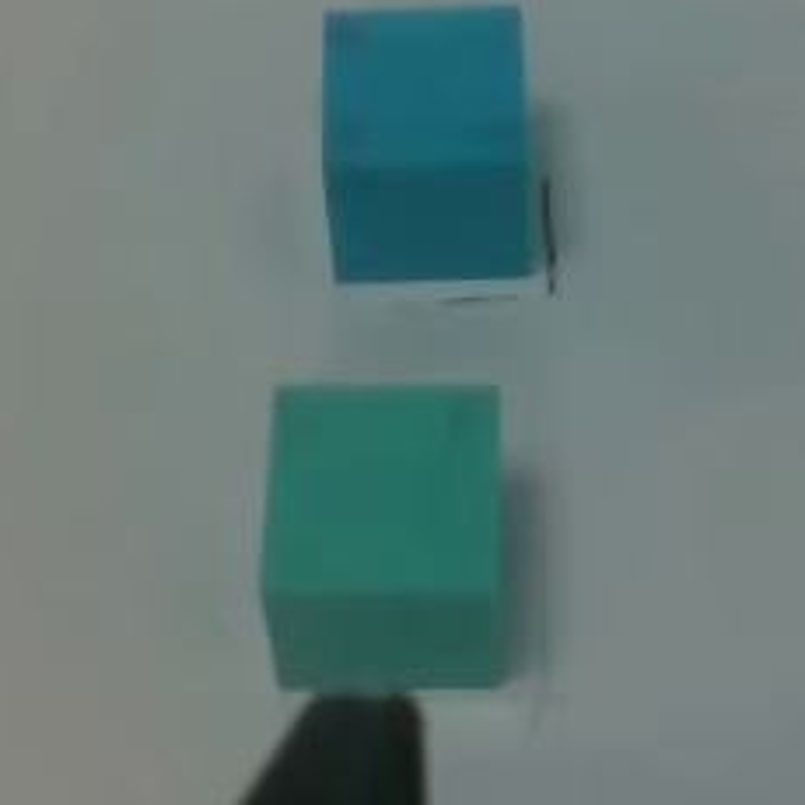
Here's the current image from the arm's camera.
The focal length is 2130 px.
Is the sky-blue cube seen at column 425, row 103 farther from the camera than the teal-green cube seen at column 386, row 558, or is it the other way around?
The sky-blue cube is the more distant one.

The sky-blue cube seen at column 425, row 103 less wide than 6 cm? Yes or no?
yes

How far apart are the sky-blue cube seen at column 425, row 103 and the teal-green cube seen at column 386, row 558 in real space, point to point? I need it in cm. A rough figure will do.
About 10 cm apart.

